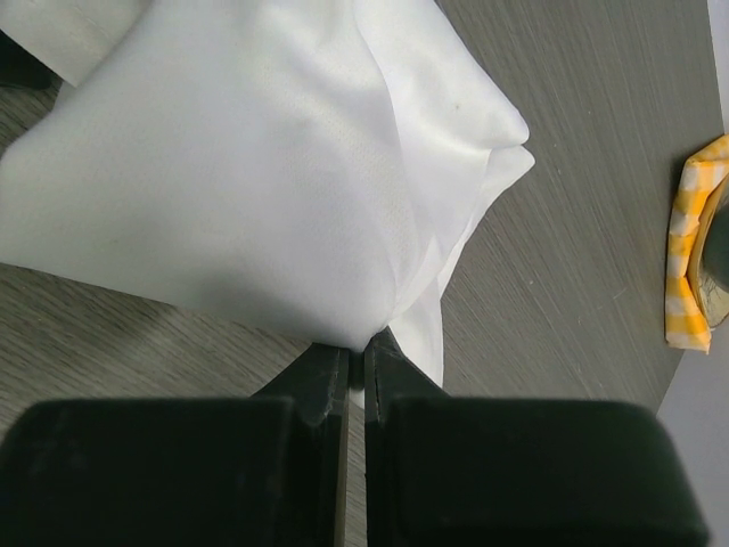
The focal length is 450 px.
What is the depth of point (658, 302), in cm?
51.9
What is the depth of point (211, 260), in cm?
12.6
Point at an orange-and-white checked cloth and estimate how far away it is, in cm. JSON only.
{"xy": [702, 185], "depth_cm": 47.0}
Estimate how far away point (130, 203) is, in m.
0.119
